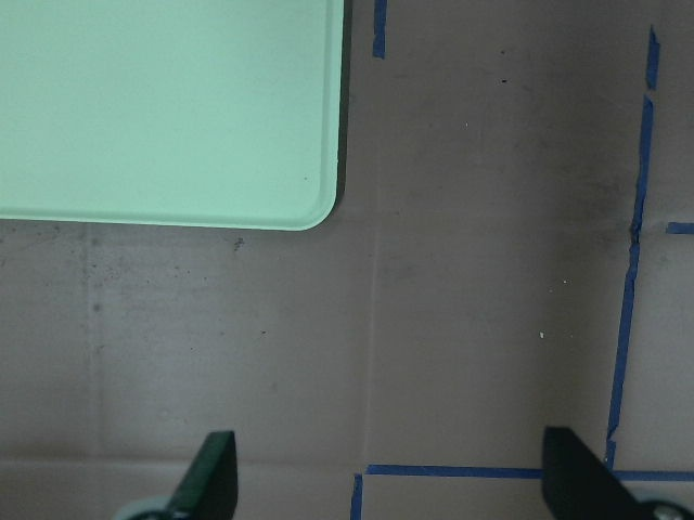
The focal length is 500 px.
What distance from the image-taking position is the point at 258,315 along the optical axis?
17.68 inches

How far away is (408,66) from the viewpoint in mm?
424

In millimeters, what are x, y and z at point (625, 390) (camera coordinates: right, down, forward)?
(257, 120, 467)

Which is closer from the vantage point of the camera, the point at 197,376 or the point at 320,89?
the point at 320,89

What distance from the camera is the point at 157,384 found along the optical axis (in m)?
0.454

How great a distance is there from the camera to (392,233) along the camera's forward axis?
0.442m

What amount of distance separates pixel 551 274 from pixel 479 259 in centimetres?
6.6

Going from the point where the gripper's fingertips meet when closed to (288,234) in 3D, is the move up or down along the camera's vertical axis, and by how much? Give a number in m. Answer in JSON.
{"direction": "up", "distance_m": 0.082}

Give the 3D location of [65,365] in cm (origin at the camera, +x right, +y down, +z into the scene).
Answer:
(-25.3, 9.3, 44.9)

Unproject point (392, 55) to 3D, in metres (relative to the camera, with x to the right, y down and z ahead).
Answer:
(0.037, -0.173, 0.423)

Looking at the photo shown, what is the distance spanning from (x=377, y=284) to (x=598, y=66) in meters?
0.264

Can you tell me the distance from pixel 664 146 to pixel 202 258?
415 mm

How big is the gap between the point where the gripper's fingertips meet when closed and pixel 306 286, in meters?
0.293

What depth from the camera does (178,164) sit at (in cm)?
42.9

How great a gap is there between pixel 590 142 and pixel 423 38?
17.0 centimetres

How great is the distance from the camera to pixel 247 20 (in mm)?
416

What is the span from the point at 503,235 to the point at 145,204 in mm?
313

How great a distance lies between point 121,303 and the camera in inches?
17.47

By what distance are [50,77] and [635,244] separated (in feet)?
1.716

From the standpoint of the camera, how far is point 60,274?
439 mm

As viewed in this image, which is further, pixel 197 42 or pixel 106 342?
pixel 106 342

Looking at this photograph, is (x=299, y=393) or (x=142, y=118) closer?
(x=142, y=118)

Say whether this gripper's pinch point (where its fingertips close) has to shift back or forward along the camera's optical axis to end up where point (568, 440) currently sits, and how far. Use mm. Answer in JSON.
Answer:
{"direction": "back", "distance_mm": 27}

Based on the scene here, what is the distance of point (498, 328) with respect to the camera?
456 millimetres

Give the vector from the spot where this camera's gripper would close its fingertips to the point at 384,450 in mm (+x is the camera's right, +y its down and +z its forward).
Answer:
(21, 118, 309)
